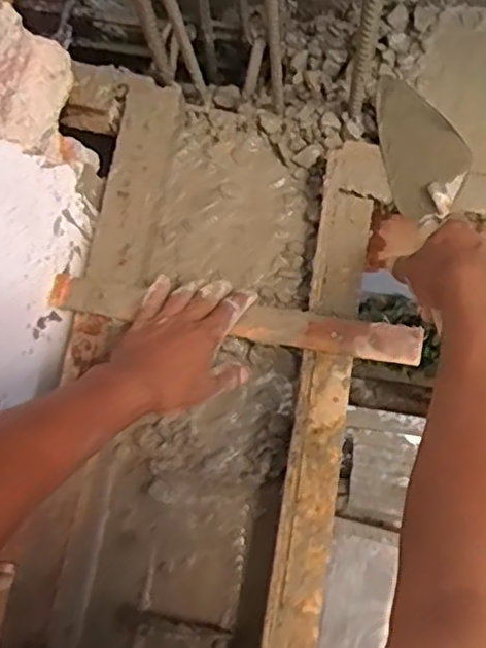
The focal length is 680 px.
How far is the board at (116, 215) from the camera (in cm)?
66.7
